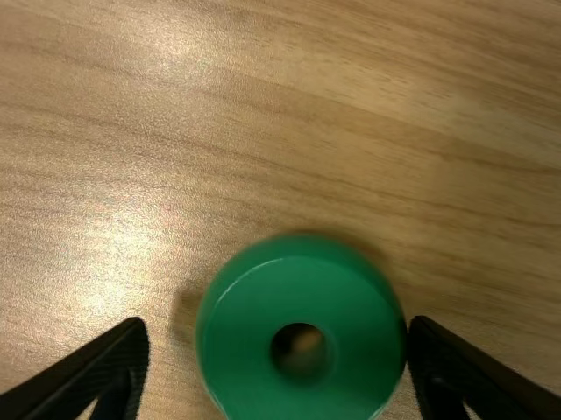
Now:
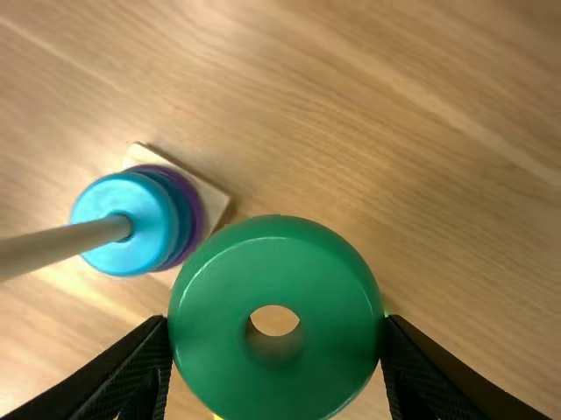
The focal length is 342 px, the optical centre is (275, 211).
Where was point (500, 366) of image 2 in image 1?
out of view
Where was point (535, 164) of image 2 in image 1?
out of view
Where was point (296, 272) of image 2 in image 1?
moved
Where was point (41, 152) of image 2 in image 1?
out of view
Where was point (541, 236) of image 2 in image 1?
out of view
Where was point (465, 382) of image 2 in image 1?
on the gripper
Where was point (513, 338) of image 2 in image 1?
out of view
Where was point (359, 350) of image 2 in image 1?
on the gripper
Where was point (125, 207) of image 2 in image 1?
out of view
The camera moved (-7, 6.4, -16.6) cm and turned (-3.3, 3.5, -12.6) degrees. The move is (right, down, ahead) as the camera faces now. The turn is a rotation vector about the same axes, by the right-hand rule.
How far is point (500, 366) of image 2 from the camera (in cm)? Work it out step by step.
In image 1: out of view, so can't triangulate
Depth ≈ 29.1 cm
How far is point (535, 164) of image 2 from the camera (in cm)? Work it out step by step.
In image 1: out of view, so can't triangulate
Depth ≈ 27.3 cm
